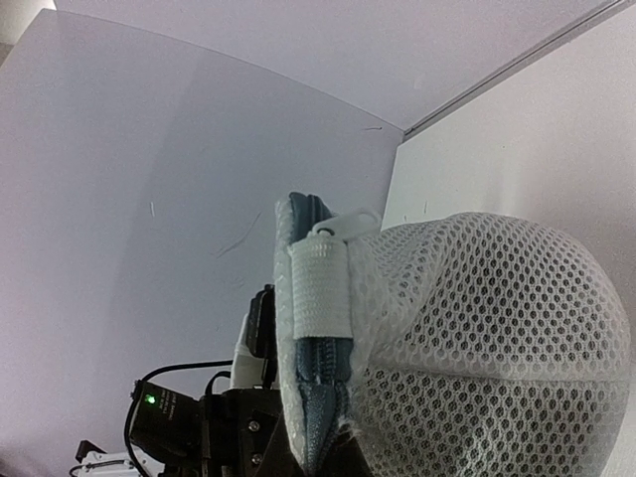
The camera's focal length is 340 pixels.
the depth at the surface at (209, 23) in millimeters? Maybe 572 millimetres.
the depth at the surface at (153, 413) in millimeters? Maybe 221 millimetres.
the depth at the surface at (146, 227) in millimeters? Maybe 584 millimetres.
